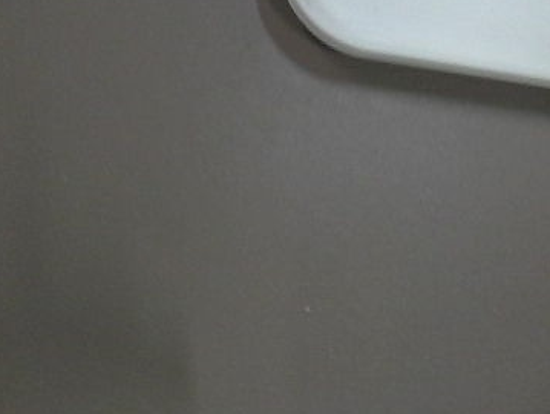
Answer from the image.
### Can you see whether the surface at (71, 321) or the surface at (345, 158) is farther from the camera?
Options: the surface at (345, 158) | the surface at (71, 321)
the surface at (345, 158)

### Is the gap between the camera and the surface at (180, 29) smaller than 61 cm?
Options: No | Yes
Yes

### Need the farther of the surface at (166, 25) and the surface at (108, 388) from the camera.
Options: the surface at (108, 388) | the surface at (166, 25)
the surface at (166, 25)

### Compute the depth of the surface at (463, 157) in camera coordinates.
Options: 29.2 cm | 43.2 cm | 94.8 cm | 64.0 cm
29.2 cm

